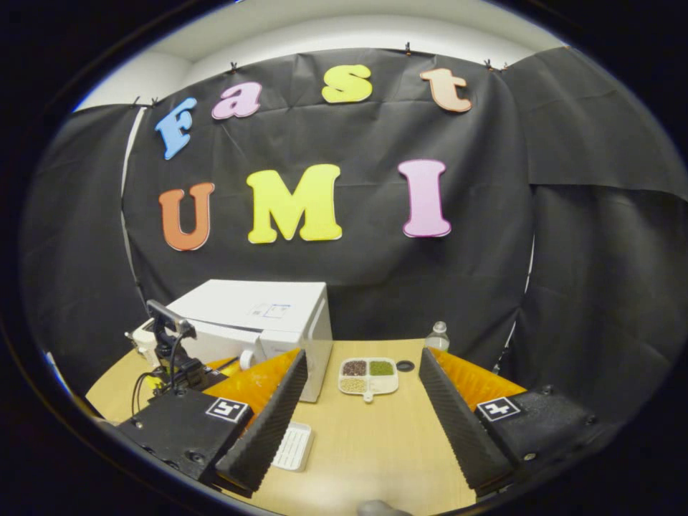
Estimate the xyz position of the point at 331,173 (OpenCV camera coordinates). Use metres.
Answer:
(-0.046, -0.332, 0.742)

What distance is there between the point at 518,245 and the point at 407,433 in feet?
2.677

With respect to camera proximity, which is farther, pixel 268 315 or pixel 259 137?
pixel 259 137

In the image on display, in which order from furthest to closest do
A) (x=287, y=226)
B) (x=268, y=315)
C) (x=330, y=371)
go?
(x=287, y=226) > (x=330, y=371) > (x=268, y=315)

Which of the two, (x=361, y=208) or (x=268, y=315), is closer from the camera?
(x=268, y=315)

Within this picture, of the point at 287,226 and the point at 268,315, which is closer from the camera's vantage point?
the point at 268,315

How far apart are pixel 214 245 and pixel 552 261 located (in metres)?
1.304

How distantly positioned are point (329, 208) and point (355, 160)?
212 mm

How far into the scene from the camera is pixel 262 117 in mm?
688

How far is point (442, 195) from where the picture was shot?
27.55 inches

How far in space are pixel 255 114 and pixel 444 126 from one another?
72.1 cm

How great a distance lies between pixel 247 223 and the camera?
78.8cm

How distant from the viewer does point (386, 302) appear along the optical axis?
80.5 centimetres

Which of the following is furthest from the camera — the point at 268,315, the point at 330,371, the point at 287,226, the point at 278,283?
the point at 287,226

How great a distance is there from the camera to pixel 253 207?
0.775m

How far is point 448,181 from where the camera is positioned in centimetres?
68.4

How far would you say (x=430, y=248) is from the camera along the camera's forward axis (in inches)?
29.48

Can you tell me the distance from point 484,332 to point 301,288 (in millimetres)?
785

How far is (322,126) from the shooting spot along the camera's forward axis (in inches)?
27.42

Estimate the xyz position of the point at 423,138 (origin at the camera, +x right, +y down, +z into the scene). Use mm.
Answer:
(274, -482, 673)

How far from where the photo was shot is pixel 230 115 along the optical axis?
2.190 ft

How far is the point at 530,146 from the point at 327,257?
0.967 m

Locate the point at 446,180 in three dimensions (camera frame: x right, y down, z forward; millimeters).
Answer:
(345, -304, 685)
